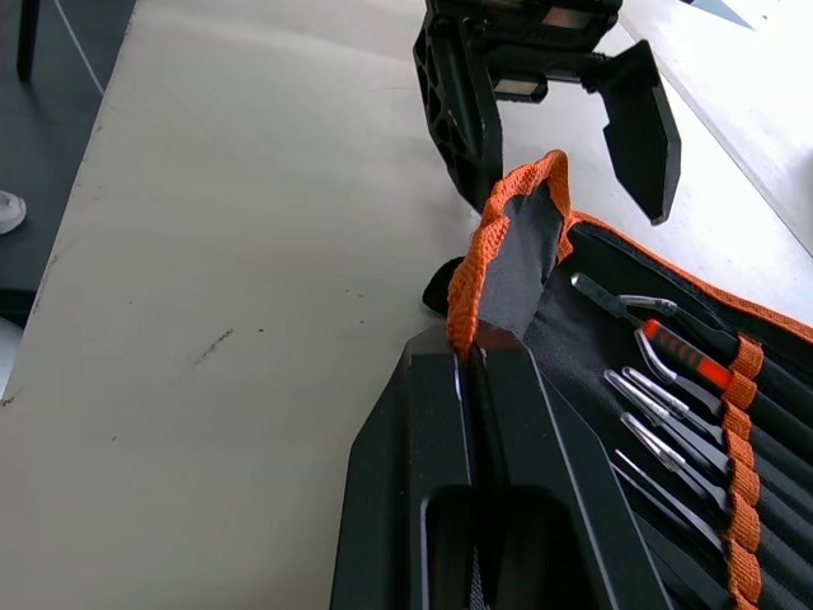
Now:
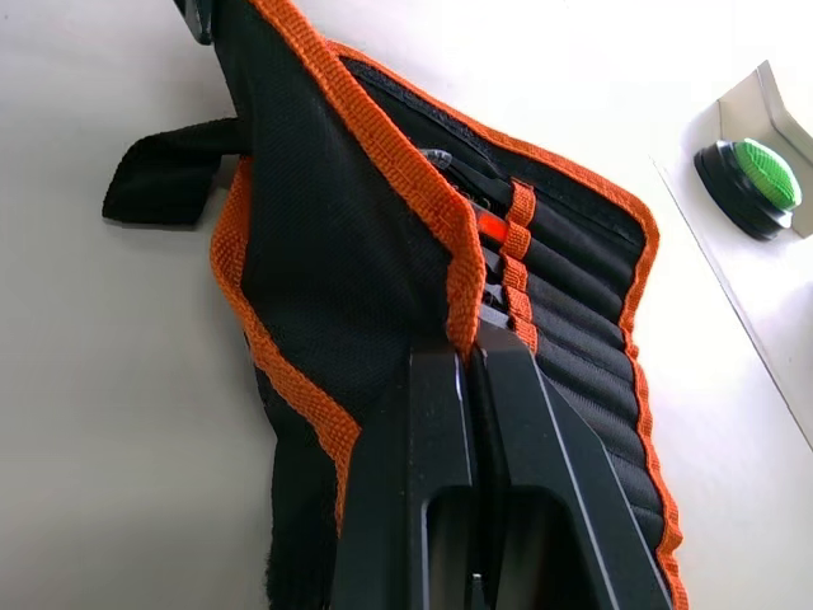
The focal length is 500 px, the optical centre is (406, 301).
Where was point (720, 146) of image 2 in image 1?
out of view
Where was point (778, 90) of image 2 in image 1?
out of view
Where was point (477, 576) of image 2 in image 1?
on the gripper
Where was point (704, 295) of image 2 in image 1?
out of view
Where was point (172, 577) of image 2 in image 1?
out of view
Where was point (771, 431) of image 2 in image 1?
out of view
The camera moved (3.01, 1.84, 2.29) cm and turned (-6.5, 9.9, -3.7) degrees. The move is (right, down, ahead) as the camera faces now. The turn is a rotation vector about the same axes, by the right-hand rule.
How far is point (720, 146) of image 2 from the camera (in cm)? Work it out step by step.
Same point in image 1: out of view, so can't triangulate
Estimated depth ≈ 33.1 cm
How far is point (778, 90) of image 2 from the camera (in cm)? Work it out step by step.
Same point in image 1: out of view, so can't triangulate
Estimated depth ≈ 36.0 cm
